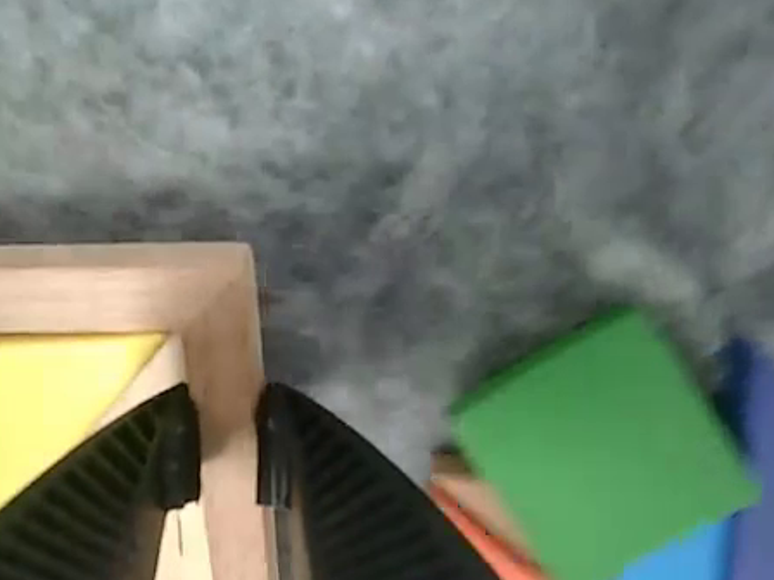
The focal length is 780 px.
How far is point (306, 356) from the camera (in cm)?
13.3
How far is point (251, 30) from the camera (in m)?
0.113
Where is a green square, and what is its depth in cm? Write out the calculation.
Position in the image: (600, 442)
Edge pixels: (541, 352), (661, 548)
Apparent size = √((661 - 541)² + (548 - 352)²) = 230 px
Real size ≈ 3.8 cm
Depth = focal length · real size / apparent size = 780 · 3.8 / 230 = 12.9 cm
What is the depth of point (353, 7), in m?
0.111
